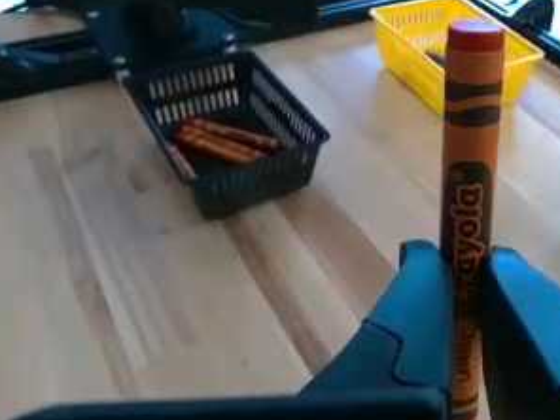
[request] Give me the range from the camera to the spot at pixel (x=525, y=252). [m]
[reply] The spot at pixel (x=525, y=252) sits about 0.432 m away.
[request] Say the depth of the spot at pixel (x=322, y=171). [m]
[reply] Its depth is about 0.515 m.
[request] Is the spot at pixel (x=0, y=203) more distant from the camera than 0.27 m?
[reply] yes
[request] Straight-line distance, the spot at pixel (x=106, y=222) to the spot at pixel (x=110, y=175)? [m]
[reply] Roughly 0.056 m in a straight line.
[request] Could you estimate how far the spot at pixel (x=496, y=409) is from the camera? [m]
[reply] The spot at pixel (x=496, y=409) sits about 0.084 m away.
[request] Camera-to-spot at pixel (x=106, y=222) range? [m]
[reply] Somewhere near 0.487 m.
[request] how far between the spot at pixel (x=0, y=203) and the spot at pixel (x=322, y=171)
[m]
[reply] It's about 0.239 m.
[request] So how far away from us is the spot at pixel (x=470, y=125) in this picture? [m]
[reply] Estimated at 0.084 m.
